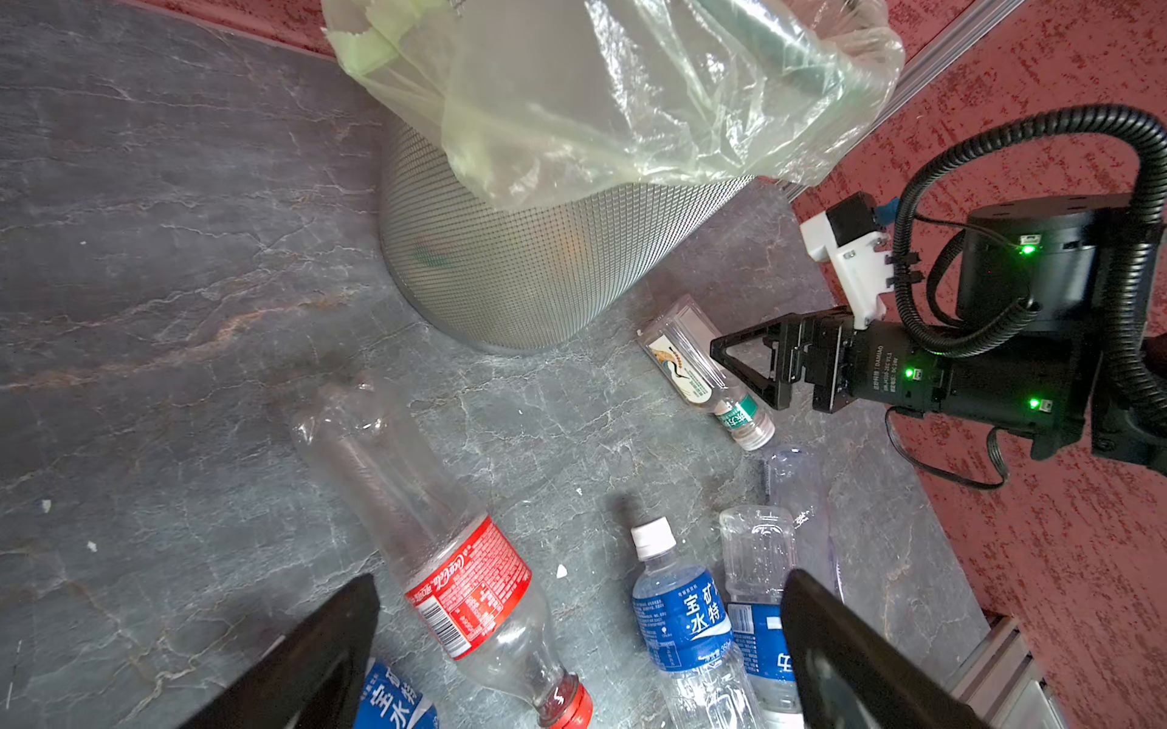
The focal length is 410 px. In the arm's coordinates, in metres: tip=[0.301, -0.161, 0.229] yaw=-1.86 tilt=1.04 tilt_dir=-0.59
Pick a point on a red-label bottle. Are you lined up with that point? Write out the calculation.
Red-label bottle: at (467, 587)
Where the gripper would land if lowered straight down: (437, 601)
Error right in the picture ≈ 0.014 m
Error up in the picture ≈ 0.007 m
Picture right, in the arm's axes = (cos(yaw), sin(yaw)) = (cos(-1.86), sin(-1.86)) = (-0.285, -0.958)
Picture up, in the arm's axes = (-sin(yaw), cos(yaw)) = (0.958, -0.285)
Move = error right · picture right + error up · picture up = 0.014 · (-0.285, -0.958) + 0.007 · (0.958, -0.285) = (0.003, -0.015) m
Target = tip + move = (0.301, -0.161) + (0.003, -0.015) = (0.304, -0.176) m
Length of the move = √(0.003² + (-0.015)²) = 0.015 m
Lined up (within 0.02 m)? 0.015 < 0.02, so yes
